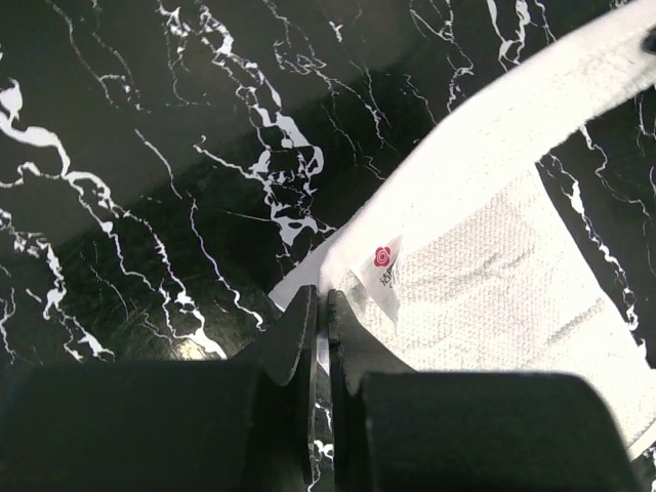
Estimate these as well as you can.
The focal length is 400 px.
front-most of the spot at (170, 43), the spot at (548, 367) - the spot at (170, 43)
distance from the spot at (548, 367) to the spot at (513, 281) - 8.4 centimeters
depth gap the spot at (513, 281) vs the spot at (260, 64) - 4.9 centimeters
estimated depth of the spot at (92, 346) - 26.7 centimeters
closer one (the spot at (573, 280), the spot at (129, 435)) - the spot at (129, 435)
